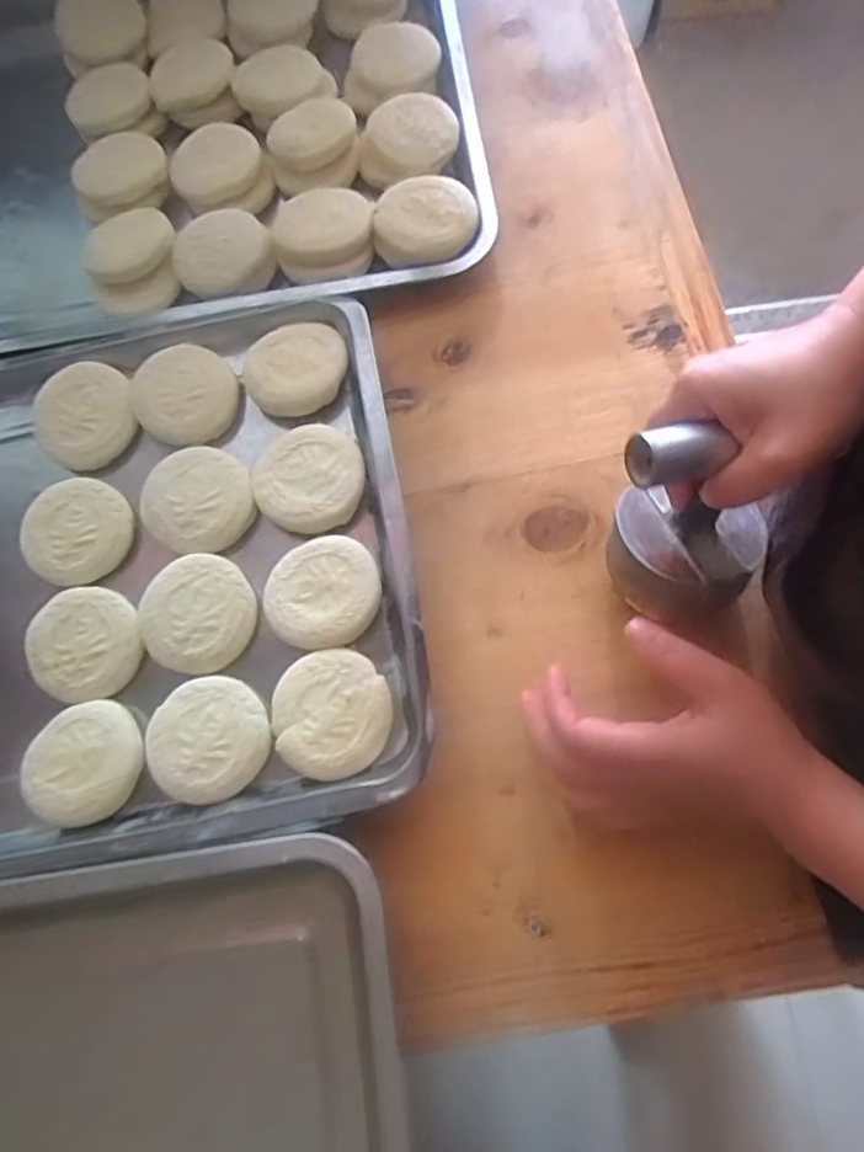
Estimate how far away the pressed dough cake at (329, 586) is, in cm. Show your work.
Edge pixels: (263, 592), (381, 592)
Physical size ≈ 7.1 cm
Size in pixels = 381 - 263 = 118 px
Focal length ≈ 700 px
Distance = focal length · physical size / size in pixels = 700 · 7.1 / 118 = 42.1 cm
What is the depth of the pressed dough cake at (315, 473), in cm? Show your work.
Edge pixels: (252, 479), (365, 479)
Physical size ≈ 7.1 cm
Size in pixels = 365 - 252 = 113 px
Distance = focal length · physical size / size in pixels = 700 · 7.1 / 113 = 44.0 cm
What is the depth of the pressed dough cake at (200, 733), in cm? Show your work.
Edge pixels: (210, 676), (209, 805)
Physical size ≈ 7.4 cm
Size in pixels = √((210 - 209)² + (805 - 676)²) = 129 px
Distance = focal length · physical size / size in pixels = 700 · 7.4 / 129 = 40.2 cm
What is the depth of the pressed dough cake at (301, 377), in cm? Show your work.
Edge pixels: (241, 370), (347, 370)
Physical size ≈ 7.0 cm
Size in pixels = 347 - 241 = 106 px
Distance = focal length · physical size / size in pixels = 700 · 7.0 / 106 = 46.2 cm
